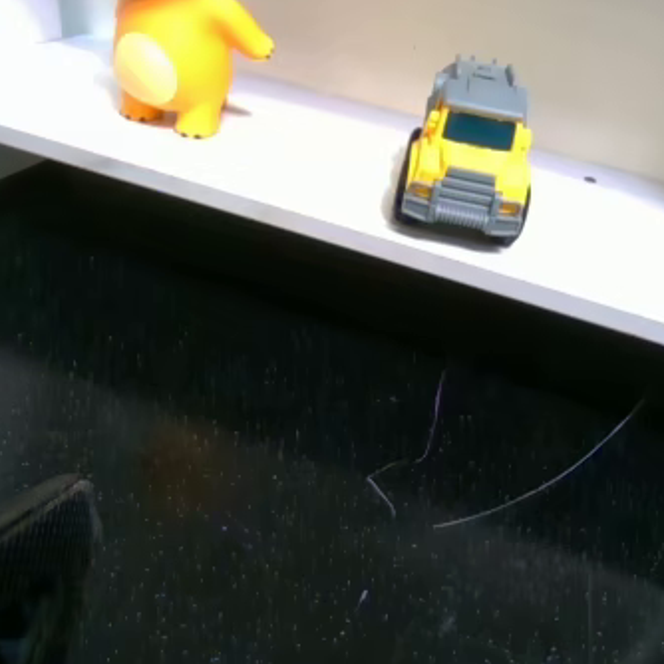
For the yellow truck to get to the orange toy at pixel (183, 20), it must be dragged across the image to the left.
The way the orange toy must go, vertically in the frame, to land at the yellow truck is down.
